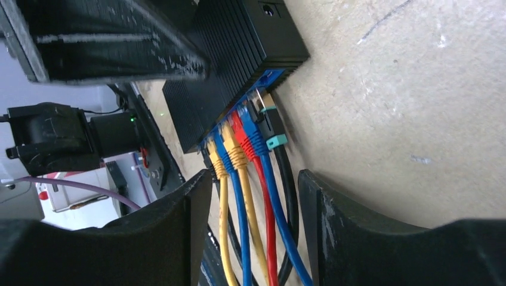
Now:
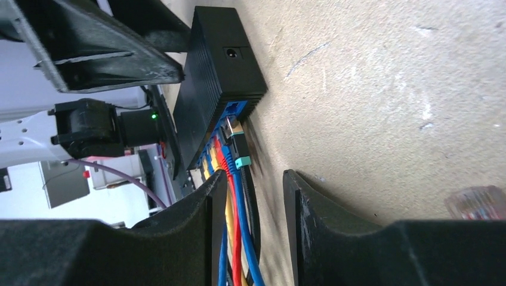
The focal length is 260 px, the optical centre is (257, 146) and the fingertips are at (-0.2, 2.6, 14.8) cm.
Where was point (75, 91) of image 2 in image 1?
[59, 81]
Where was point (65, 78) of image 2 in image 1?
[45, 63]
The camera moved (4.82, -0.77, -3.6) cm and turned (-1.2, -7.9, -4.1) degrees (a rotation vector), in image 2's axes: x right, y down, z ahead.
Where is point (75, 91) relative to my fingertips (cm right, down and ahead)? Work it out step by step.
Match in image 1: (59, 81)
Lens distortion: small
With the camera's turn undone = (59, 81) rotated by (1.2, 7.9, 4.1) degrees = (114, 69)
Disparity in x = 114 - 75 = 39 px
Pixels from centre = 114 - 257 = -143 px
Depth = (focal length · move right - pixels from centre · move ahead) / disparity = (260 · 4.82 - (-143) · (-3.6)) / 39 = (1253.2 - 514.8) / 39 = 738.4 / 39 = 18.9 cm
Right of the camera ≈ -13.5 cm
Down from the camera ≈ -4.1 cm
From the fingertips = (right, down, depth) - fingertips = (-13.5, -4.1, 18.9) - (-0.2, 2.6, 14.8) = (-13.3, -6.7, 4.1) cm
Between the fingers? no
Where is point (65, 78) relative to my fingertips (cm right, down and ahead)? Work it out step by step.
Match in image 1: (45, 63)
Lens distortion: small
With the camera's turn undone = (45, 63) rotated by (1.2, 7.9, 4.1) degrees = (104, 52)
Disparity in x = 104 - 65 = 39 px
Pixels from centre = 104 - 257 = -153 px
Depth = (focal length · move right - pixels from centre · move ahead) / disparity = (260 · 4.82 - (-153) · (-3.6)) / 39 = (1253.2 - 550.8) / 39 = 702.4 / 39 = 18.0 cm
Right of the camera ≈ -13.6 cm
Down from the camera ≈ -4.8 cm
From the fingertips = (right, down, depth) - fingertips = (-13.6, -4.8, 18.0) - (-0.2, 2.6, 14.8) = (-13.4, -7.4, 3.2) cm
Between the fingers? no
